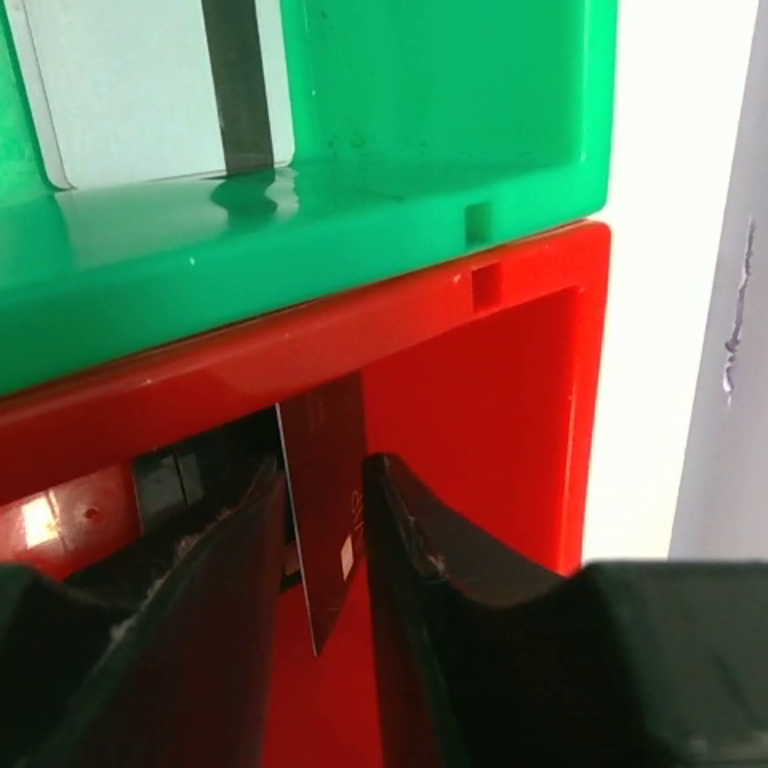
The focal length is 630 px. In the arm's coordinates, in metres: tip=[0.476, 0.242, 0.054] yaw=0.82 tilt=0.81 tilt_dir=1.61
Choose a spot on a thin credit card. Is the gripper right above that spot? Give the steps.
Thin credit card: pixel (144, 88)
Going straight down, the gripper lands at: (320, 455)
Error right in the picture ≈ -0.027 m
Error up in the picture ≈ 0.080 m
Picture right, in the arm's axes = (cos(yaw), sin(yaw)) = (cos(0.82), sin(0.82)) = (0.682, 0.731)
Picture up, in the arm's axes = (-sin(yaw), cos(yaw)) = (-0.731, 0.682)
Move = error right × picture right + error up × picture up = -0.027 × (0.682, 0.731) + 0.080 × (-0.731, 0.682) = (-0.077, 0.035) m
New position = tip + move = (0.476, 0.242) + (-0.077, 0.035) = (0.399, 0.277) m
Length of the move = √((-0.077)² + 0.035²) = 0.085 m
Lined up (within 0.02 m)? 0.085 ≥ 0.02, so no
